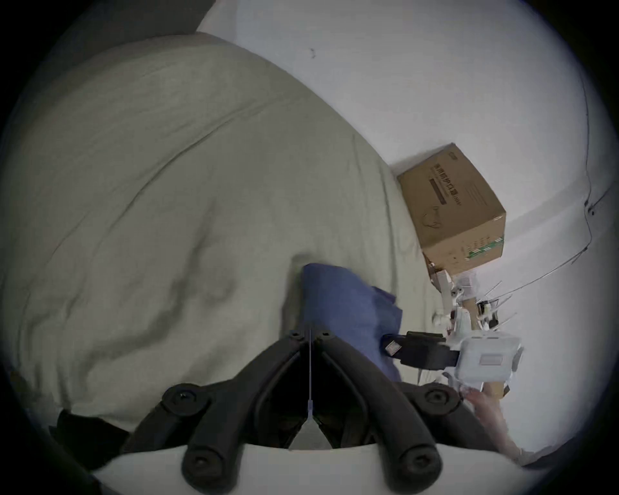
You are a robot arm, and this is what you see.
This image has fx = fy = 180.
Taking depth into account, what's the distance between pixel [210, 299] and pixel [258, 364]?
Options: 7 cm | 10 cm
10 cm

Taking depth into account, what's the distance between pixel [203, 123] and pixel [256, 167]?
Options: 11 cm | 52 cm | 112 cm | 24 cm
11 cm

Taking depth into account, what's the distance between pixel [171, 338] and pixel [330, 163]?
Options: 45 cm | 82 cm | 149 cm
45 cm

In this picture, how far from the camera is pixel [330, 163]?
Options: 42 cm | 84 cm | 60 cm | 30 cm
42 cm

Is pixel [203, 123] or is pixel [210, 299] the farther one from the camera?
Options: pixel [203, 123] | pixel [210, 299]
pixel [203, 123]

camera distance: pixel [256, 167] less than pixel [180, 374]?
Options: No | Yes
No

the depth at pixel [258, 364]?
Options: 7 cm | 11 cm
7 cm

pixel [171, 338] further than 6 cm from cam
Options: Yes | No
Yes

